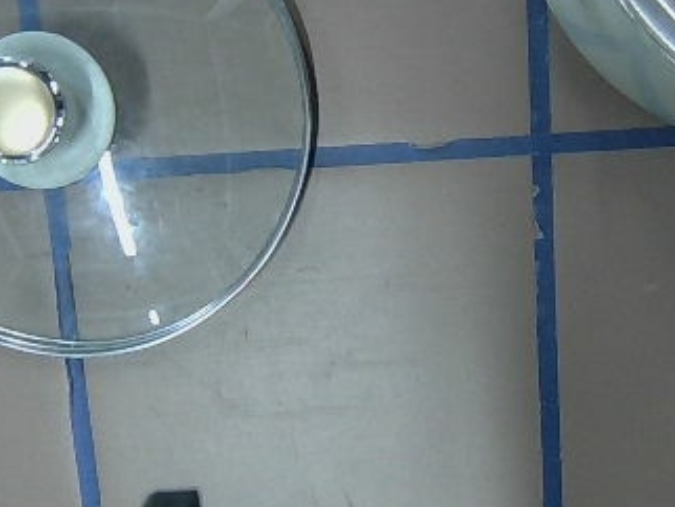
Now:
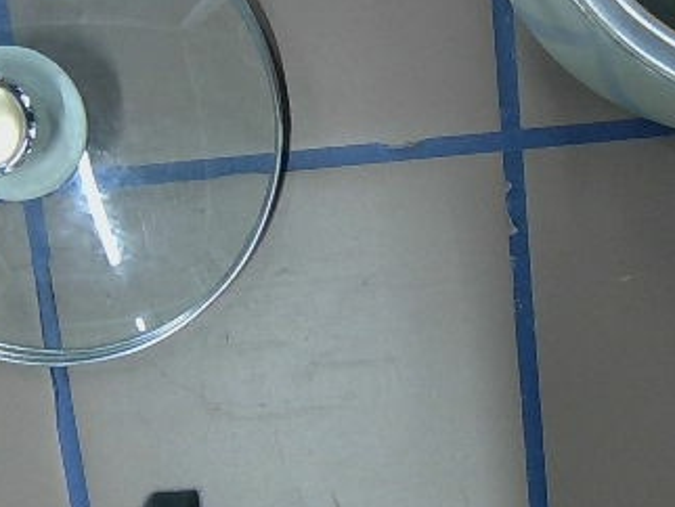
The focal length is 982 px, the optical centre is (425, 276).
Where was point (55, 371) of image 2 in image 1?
[70, 362]
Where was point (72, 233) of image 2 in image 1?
[94, 223]
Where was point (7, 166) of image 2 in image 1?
[34, 154]
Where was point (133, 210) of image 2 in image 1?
[156, 202]
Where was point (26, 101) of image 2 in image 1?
[55, 88]
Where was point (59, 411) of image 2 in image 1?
[73, 403]
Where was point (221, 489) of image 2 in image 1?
[234, 487]
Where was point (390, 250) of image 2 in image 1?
[415, 251]
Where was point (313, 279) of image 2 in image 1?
[335, 278]
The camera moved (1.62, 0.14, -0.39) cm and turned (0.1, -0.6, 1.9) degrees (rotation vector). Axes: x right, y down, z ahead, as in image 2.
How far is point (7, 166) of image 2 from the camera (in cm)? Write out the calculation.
In image 1: (34, 154)
Lens distortion: small
Without the rotation = (34, 154) rotated by (-0.1, 0.6, -1.9) degrees = (42, 169)
Shift in x = 42 - 7 = 35 px
Pixels from centre = 42 - 425 = -383 px
Depth = (focal length × move right - pixels from centre × move ahead) / shift = (982 × 1.62 - (-383) × (-0.39)) / 35 = (1590.84 - 149.37) / 35 = 1441.47 / 35 = 41.2 cm
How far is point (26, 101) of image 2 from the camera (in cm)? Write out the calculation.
In image 1: (55, 88)
Lens distortion: small
Without the rotation = (55, 88) rotated by (-0.1, 0.6, -1.9) degrees = (61, 103)
Shift in x = 61 - 26 = 35 px
Pixels from centre = 61 - 425 = -364 px
Depth = (focal length × move right - pixels from centre × move ahead) / shift = (982 × 1.62 - (-364) × (-0.39)) / 35 = (1590.84 - 141.96) / 35 = 1448.88 / 35 = 41.4 cm
